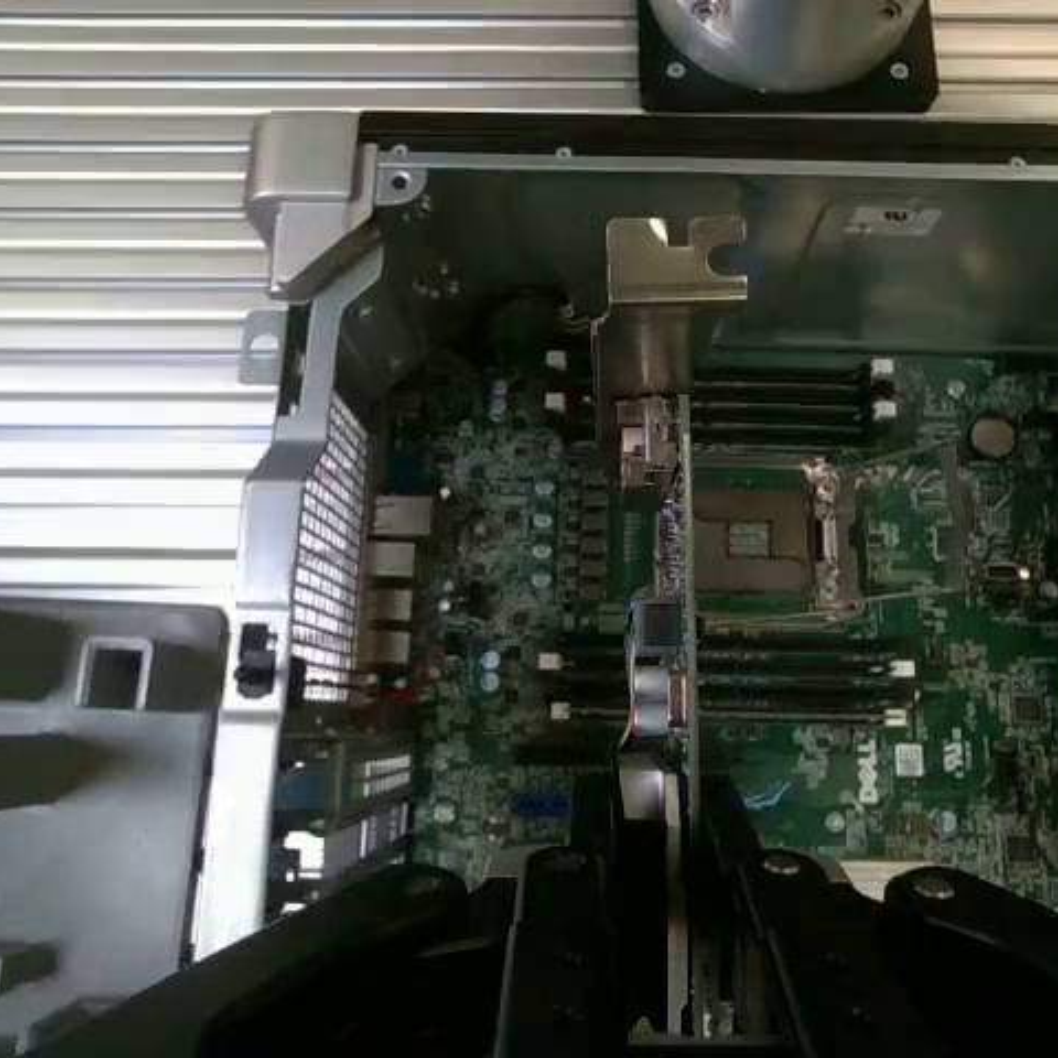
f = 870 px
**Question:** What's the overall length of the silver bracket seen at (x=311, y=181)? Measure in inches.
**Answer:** 2.2

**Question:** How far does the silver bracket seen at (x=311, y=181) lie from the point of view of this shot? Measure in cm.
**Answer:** 25.9

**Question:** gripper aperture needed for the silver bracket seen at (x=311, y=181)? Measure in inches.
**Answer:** 1.6

